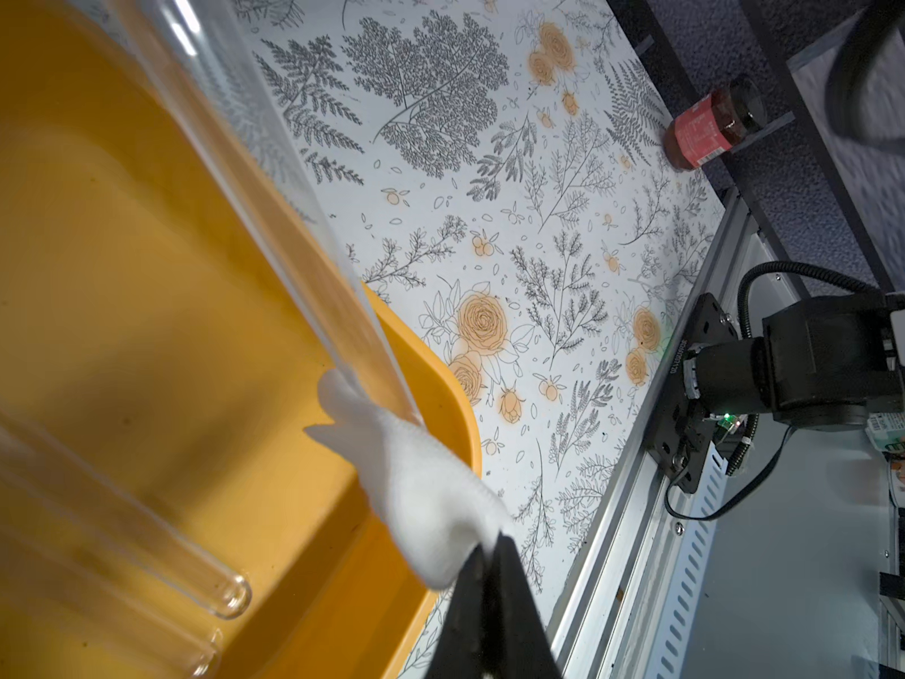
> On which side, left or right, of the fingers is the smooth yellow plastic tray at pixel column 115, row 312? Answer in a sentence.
In this image, the smooth yellow plastic tray at pixel column 115, row 312 sits on the gripper's left.
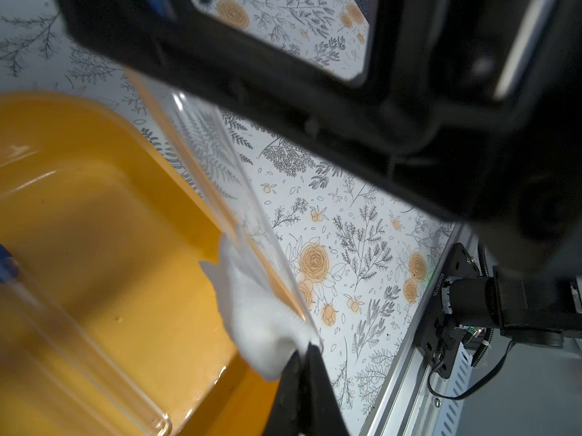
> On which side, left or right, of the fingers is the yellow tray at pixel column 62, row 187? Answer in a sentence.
In this image, the yellow tray at pixel column 62, row 187 sits on the gripper's left.
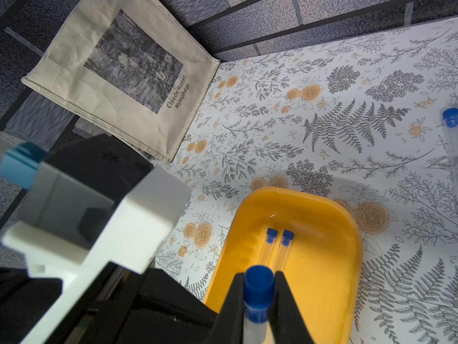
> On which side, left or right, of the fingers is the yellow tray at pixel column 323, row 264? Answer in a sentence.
In this image, the yellow tray at pixel column 323, row 264 sits on the gripper's right.
